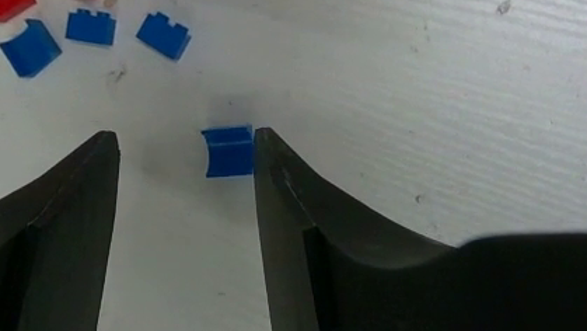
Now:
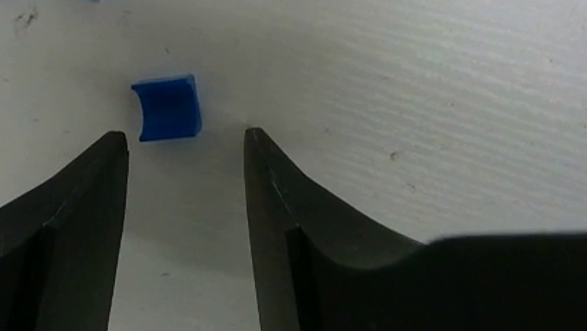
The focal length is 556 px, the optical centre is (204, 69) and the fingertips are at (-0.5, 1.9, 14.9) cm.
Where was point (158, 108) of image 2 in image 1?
[221, 150]
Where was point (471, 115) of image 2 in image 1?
[484, 166]
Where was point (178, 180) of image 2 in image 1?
[236, 211]
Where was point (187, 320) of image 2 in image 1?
out of view
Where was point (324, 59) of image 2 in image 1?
[360, 115]
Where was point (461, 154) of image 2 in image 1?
[477, 200]
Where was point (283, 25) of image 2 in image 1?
[326, 86]
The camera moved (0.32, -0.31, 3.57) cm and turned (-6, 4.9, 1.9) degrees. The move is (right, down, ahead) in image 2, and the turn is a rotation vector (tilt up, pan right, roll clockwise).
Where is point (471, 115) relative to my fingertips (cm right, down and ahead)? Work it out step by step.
Match in image 1: (484, 166)
Lens distortion: small
Without the rotation = (484, 166) rotated by (6, -4.9, -1.9) degrees = (426, 96)
Shift in x = 426 − 471 = -45 px
Pixels from centre = 426 − 204 = 222 px
Depth = (focal length × move right − pixels from centre × move ahead) / shift = (556 × 0.32 − 222 × 3.57) / (-45) = (177.92 − 792.54) / (-45) = -614.62 / (-45) = 13.7 cm
Right of the camera = (x − centre x) × depth / focal length = (471 − 204) × 13.7 / 556 = 6.6 cm
Down from the camera = (y − centre y) × depth / focal length = (115 − 69) × 13.7 / 556 = 1.1 cm
Offset = (right, down, depth) − fingertips = (6.6, 1.1, 13.7) − (-0.5, 1.9, 14.9) = (7.1, -0.8, -1.2) cm
Between the fingers? no
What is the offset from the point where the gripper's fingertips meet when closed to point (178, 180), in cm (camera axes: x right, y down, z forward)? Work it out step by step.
Match in image 1: (236, 211)
Lens distortion: small
Without the rotation = (236, 211) rotated by (6, -4.9, -1.9) degrees = (192, 150)
Shift in y = 150 − 180 = -30 px
Pixels from centre = 150 − 69 = 81 px
Depth = (focal length × move down − pixels from centre × move ahead) / shift = (556 × (-0.31) − 81 × 3.57) / (-30) = (-172.36 − 289.17) / (-30) = -461.53 / (-30) = 15.4 cm
Right of the camera = (x − centre x) × depth / focal length = (178 − 204) × 15.4 / 556 = -0.7 cm
Down from the camera = (y − centre y) × depth / focal length = (180 − 69) × 15.4 / 556 = 3.1 cm
Offset = (right, down, depth) − fingertips = (-0.7, 3.1, 15.4) − (-0.5, 1.9, 14.9) = (-0.2, 1.2, 0.5) cm
Between the fingers? maybe
